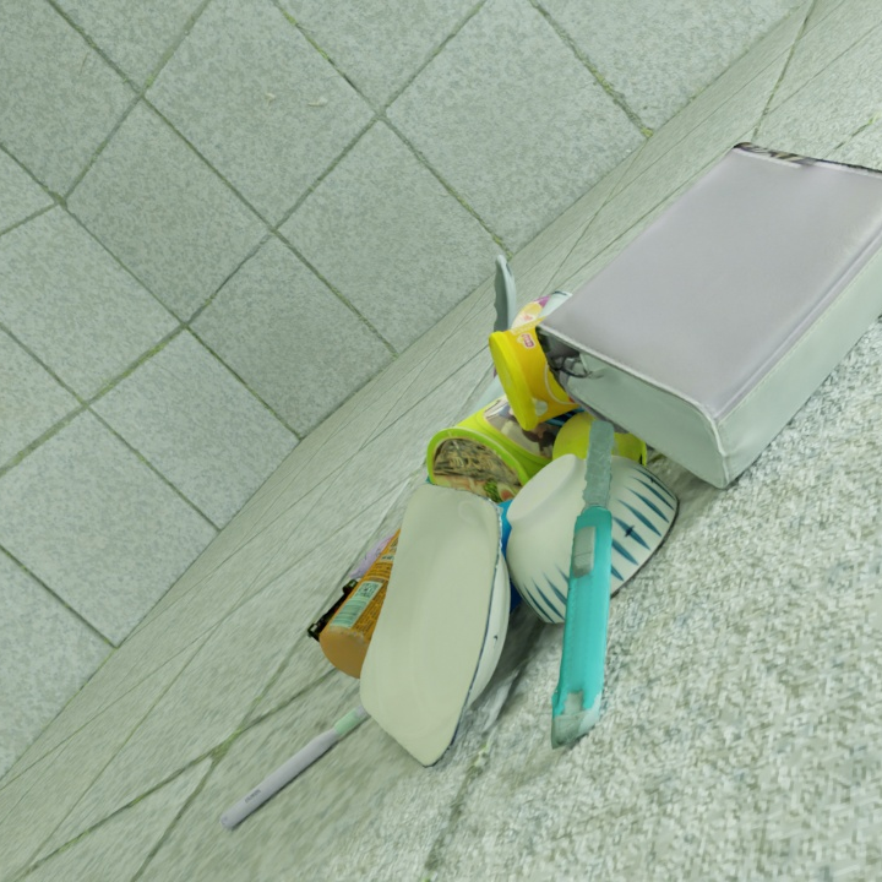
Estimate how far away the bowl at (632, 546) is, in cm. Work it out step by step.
Edges: (523, 600), (651, 472)
True size parallel to the image plane ≈ 11.4 cm
Size in the image = √((651 - 523)² + (600 - 472)²) = 181 px
Focal length ≈ 1120 px
Distance = focal length × true size / size in the image = 1120 × 11.4 / 181 = 70.5 cm
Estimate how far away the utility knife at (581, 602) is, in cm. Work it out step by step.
Edges: (612, 426), (571, 743)
True size parallel to the image plane ≈ 17.6 cm
Size in the image = √((612 - 571)² + (743 - 426)²) = 320 px
Distance = focal length × true size / size in the image = 1120 × 17.6 / 320 = 61.6 cm
